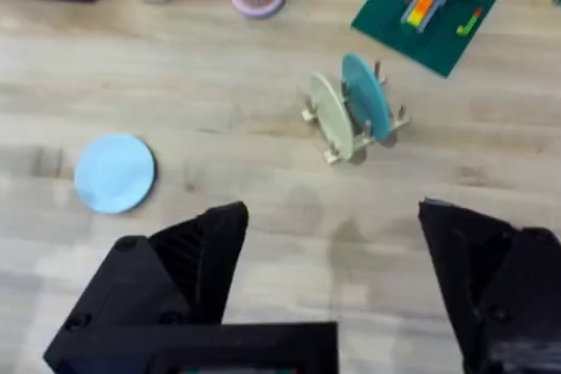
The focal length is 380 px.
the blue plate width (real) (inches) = 4.9
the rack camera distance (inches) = 17.9
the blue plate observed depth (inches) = 21.2
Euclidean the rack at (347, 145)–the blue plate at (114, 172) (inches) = 13.3
